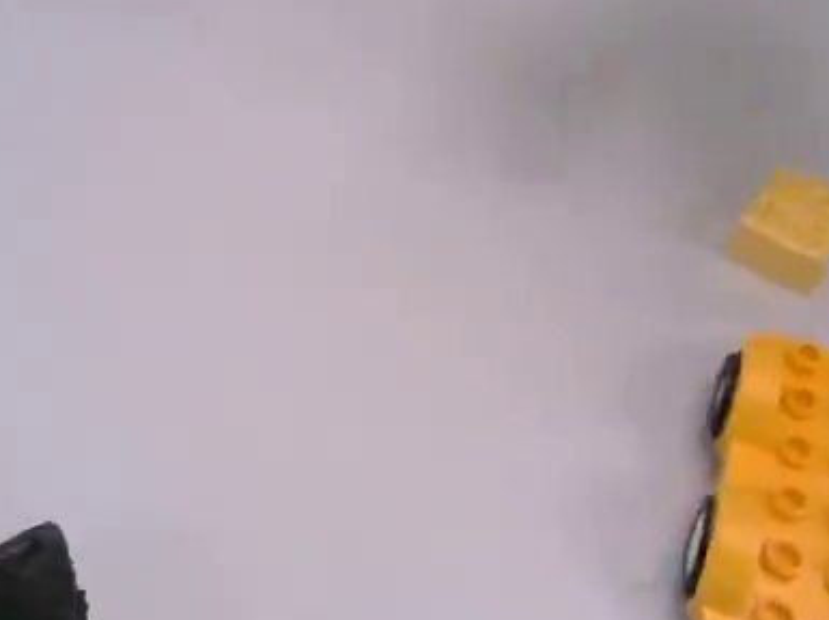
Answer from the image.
Centering the tool tip on the yellow block at (795, 229) calls for a sideways translation of 107 millimetres right.
The along-axis distance from the fingertips to the yellow block at (795, 229) works out to 194 millimetres.
